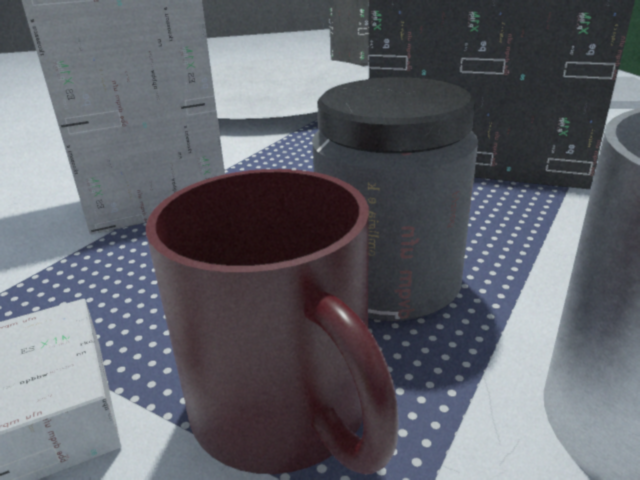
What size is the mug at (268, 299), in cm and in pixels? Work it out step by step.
Actual size ~ 11.4 cm
Edge pixels: (249, 170), (294, 471)
Size in the image = sqrt((294 - 249)**2 + (471 - 170)**2) = 304 px
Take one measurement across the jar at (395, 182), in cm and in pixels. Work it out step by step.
Actual size ~ 11.8 cm
Edge pixels: (395, 77), (395, 320)
Size in the image = 320 - 77 = 243 px
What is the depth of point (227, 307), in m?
0.157
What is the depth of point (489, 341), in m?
0.251
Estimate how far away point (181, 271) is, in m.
0.157
